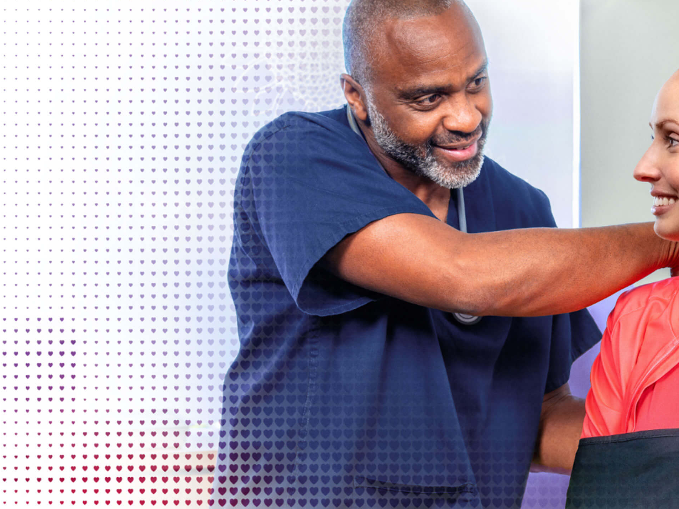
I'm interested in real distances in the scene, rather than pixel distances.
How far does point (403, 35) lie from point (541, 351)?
54 cm

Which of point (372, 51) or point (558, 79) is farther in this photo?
point (558, 79)

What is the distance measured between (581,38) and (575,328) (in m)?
1.84

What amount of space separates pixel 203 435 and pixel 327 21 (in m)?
0.71

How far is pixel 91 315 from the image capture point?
1.39m

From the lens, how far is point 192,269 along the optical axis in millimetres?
1383

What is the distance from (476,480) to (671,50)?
4.80 feet

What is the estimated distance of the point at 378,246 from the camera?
1.26 metres

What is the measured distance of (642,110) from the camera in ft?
8.48

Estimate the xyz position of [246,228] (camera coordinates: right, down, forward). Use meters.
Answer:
(-0.14, -0.04, 1.42)

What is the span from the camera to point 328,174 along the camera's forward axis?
4.32 feet

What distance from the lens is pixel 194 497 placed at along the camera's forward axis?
4.50ft

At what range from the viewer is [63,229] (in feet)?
4.56

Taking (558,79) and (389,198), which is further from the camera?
(558,79)

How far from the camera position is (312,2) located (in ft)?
5.40

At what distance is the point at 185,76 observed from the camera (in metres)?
1.40

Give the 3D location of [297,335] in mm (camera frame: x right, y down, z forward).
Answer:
(-60, 118, 1358)

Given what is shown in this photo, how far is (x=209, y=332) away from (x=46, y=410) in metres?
0.26

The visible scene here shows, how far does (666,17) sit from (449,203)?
4.25 feet

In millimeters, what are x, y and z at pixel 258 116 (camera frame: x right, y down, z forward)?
(-127, -222, 1520)
